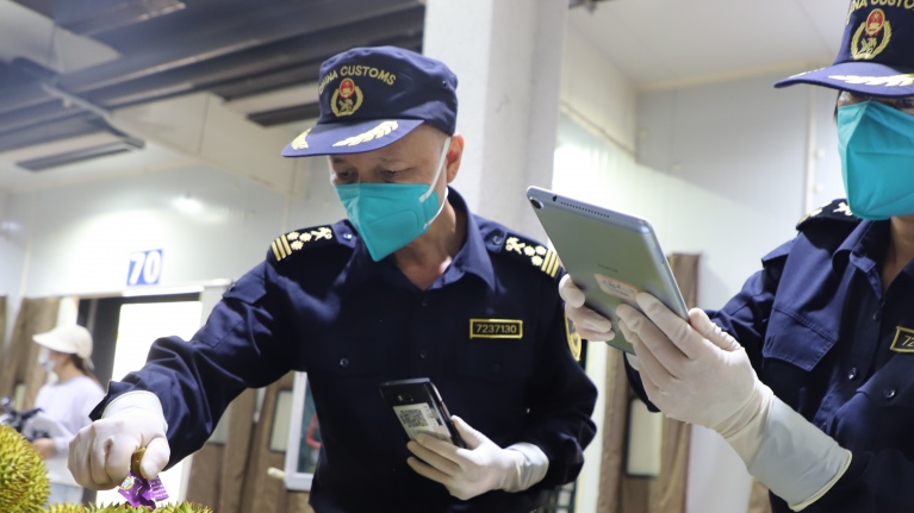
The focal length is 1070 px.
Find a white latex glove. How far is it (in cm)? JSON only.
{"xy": [729, 399], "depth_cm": 96.6}
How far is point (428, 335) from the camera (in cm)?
138.3
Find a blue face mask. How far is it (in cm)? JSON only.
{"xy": [895, 161], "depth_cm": 109.8}
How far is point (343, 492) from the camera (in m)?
1.33
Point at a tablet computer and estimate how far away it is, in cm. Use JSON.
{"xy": [608, 255], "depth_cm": 91.6}
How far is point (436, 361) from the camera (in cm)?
138.3
